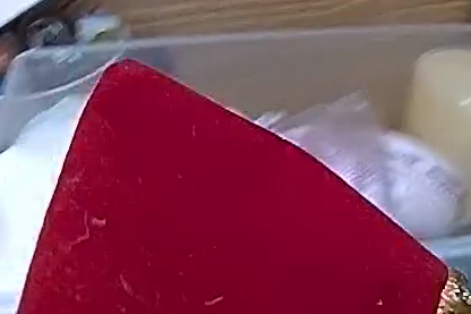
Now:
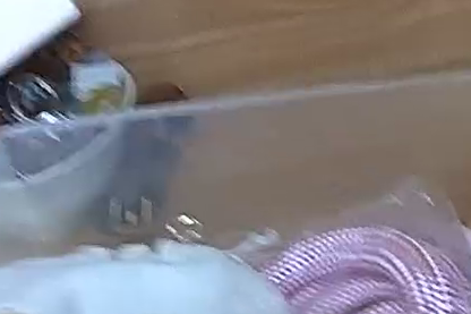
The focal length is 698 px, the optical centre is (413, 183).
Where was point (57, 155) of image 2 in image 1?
[66, 75]
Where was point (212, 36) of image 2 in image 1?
[194, 6]
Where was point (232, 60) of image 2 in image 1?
[210, 27]
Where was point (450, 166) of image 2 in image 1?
[377, 103]
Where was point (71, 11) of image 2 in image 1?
out of view
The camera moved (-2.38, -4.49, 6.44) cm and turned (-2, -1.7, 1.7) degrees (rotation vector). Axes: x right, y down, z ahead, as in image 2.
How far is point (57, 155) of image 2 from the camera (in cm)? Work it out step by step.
Same point in image 1: (66, 75)
Lens distortion: too large to triangulate
Depth by eye ~ 22.4 cm
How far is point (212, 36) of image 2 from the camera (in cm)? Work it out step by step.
Same point in image 1: (194, 6)
Lens distortion: too large to triangulate
Depth by eye ~ 34.4 cm
